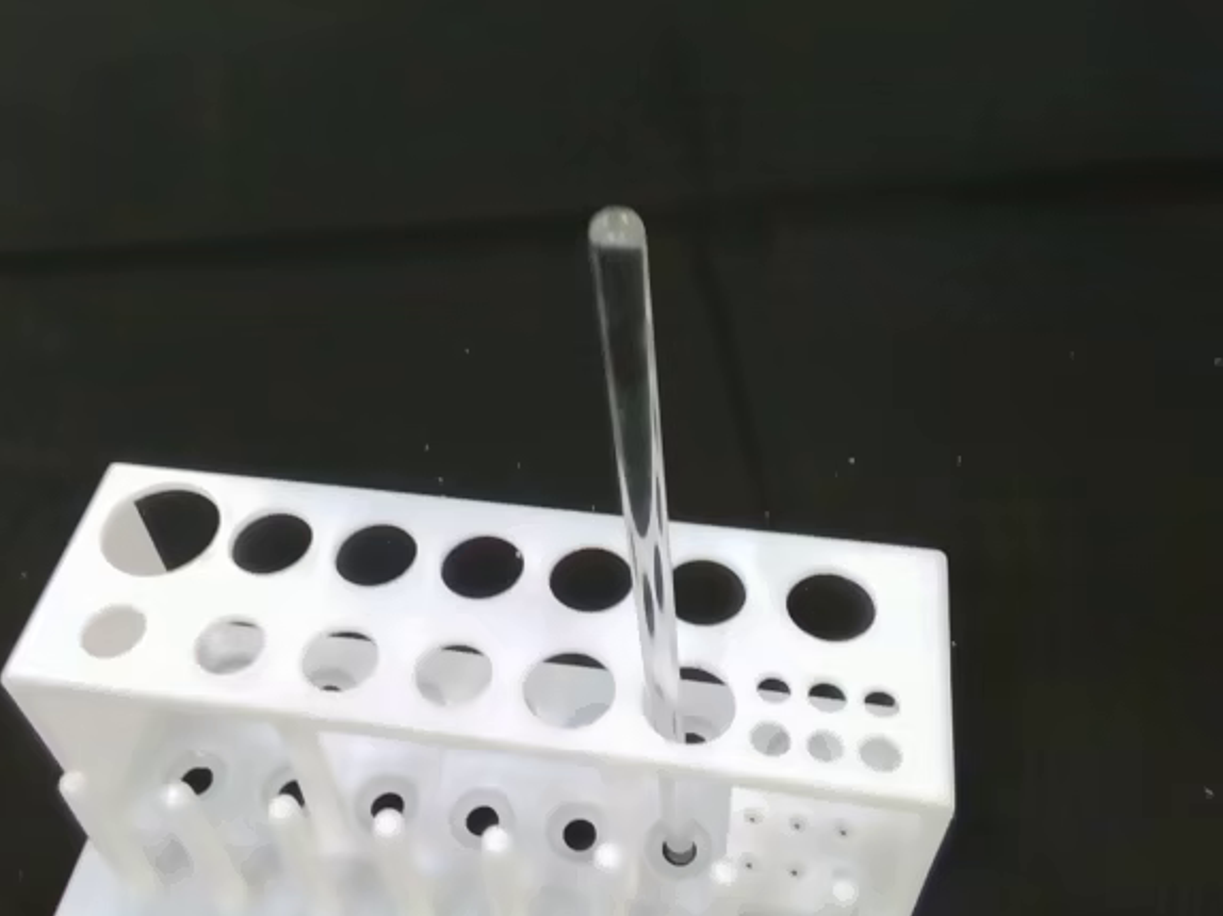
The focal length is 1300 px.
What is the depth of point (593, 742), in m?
0.299
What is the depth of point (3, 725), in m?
0.411
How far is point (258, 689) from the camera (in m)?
0.313
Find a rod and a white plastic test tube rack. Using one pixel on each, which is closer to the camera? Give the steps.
Rod: at (618, 256), depth ≈ 17.5 cm
White plastic test tube rack: at (339, 718), depth ≈ 30.6 cm
Depths: 17.5 < 30.6
Closer to the camera: rod
